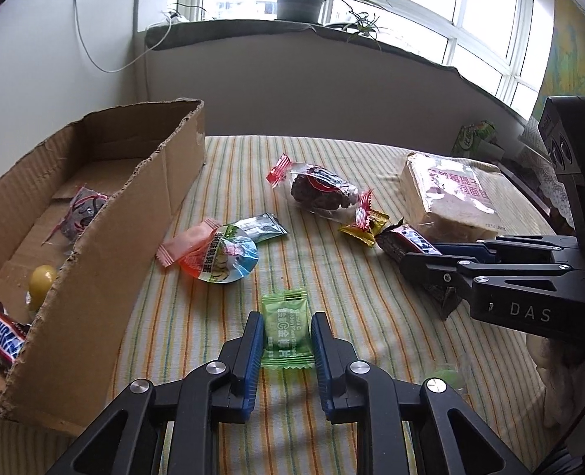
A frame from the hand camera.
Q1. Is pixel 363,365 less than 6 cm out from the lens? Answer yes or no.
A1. no

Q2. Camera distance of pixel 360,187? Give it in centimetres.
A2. 21.7 cm

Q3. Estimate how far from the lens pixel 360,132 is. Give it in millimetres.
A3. 680 mm

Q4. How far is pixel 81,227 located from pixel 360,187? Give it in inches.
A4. 8.3 in

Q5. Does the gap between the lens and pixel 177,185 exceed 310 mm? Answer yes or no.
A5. no

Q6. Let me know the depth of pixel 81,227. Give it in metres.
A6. 0.099 m

